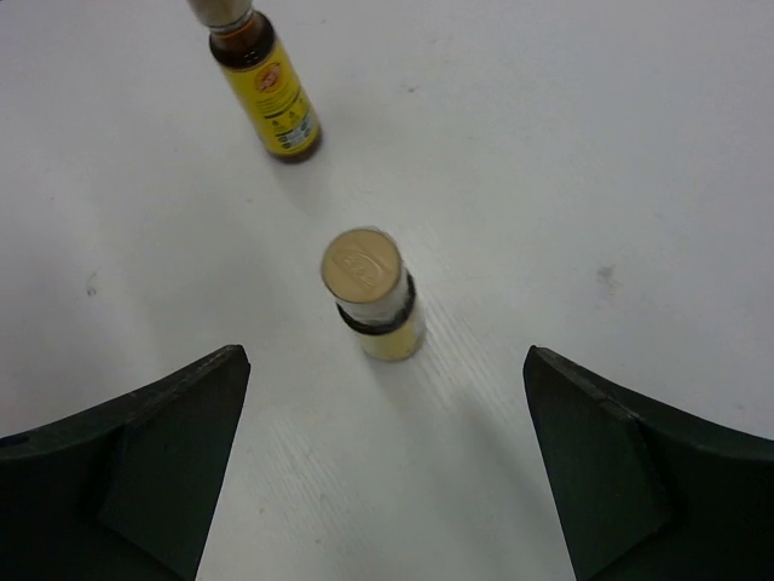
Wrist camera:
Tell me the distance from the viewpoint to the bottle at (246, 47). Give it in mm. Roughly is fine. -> 240 mm.
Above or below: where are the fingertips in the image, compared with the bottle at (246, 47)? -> Below.
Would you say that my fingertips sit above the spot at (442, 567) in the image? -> Yep.
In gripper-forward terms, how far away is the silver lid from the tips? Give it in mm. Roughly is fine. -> 156 mm.
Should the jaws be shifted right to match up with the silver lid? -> Nope.
